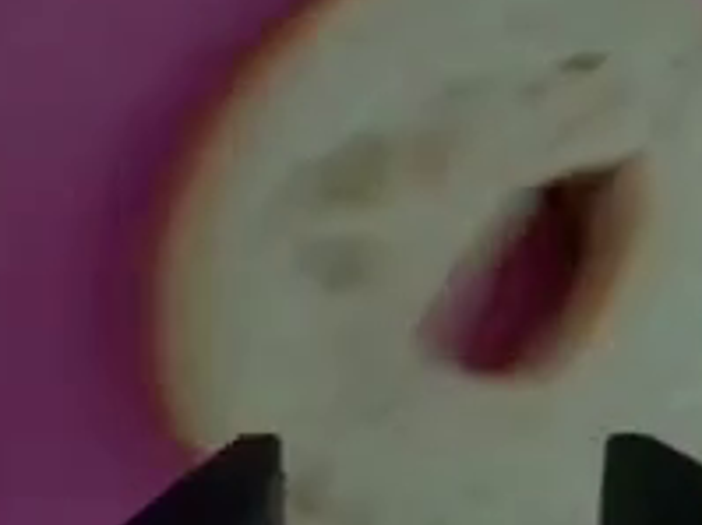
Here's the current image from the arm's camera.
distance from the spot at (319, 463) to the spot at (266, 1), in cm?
About 6.6 cm, straight-line.
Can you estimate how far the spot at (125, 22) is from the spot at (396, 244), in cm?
They're about 4.8 cm apart.
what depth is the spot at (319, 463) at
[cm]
About 14.8 cm.
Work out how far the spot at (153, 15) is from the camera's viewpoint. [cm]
About 15.8 cm.
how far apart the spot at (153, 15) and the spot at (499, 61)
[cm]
4.8 cm or so.
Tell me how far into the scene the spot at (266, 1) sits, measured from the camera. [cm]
Its depth is about 16.6 cm.
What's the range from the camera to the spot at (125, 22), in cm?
I'd estimate 15.6 cm.
